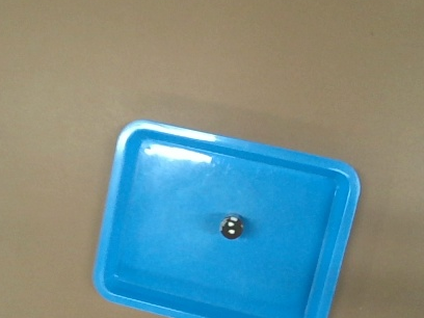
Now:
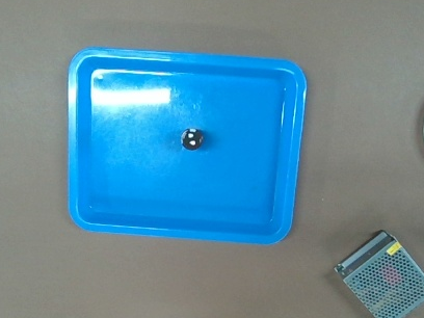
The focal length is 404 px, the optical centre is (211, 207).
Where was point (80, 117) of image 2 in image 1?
[121, 186]
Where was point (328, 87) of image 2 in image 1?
[383, 193]
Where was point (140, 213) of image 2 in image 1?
[165, 291]
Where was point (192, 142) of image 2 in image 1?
[231, 231]
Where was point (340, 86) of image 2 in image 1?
[395, 194]
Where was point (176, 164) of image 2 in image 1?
[210, 247]
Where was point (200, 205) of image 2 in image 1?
[228, 293]
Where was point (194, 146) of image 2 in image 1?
[233, 235]
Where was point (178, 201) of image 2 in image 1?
[206, 284]
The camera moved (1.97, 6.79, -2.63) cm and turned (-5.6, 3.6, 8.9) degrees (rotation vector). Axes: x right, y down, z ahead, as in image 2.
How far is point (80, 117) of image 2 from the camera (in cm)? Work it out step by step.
Match in image 1: (121, 186)
Lens distortion: small
With the camera's turn undone = (121, 186) rotated by (5.6, -3.6, -8.9) degrees = (88, 162)
Parallax in y = 162 - 117 = 45 px
Pixels from centre = 162 - 207 = -45 px
Depth = (focal length · move down - pixels from centre · move ahead) / parallax = (404 · 6.79 - (-45) · (-2.63)) / 45 = (2743.16 - 118.35) / 45 = 2624.81 / 45 = 58.3 cm
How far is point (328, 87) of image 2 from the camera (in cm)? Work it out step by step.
Match in image 1: (383, 193)
Lens distortion: small
With the camera's turn undone = (383, 193) rotated by (5.6, -3.6, -8.9) degrees = (348, 130)
Parallax in y = 130 - 87 = 43 px
Pixels from centre = 130 - 207 = -77 px
Depth = (focal length · move down - pixels from centre · move ahead) / parallax = (404 · 6.79 - (-77) · (-2.63)) / 43 = (2743.16 - 202.51) / 43 = 2540.65 / 43 = 59.1 cm
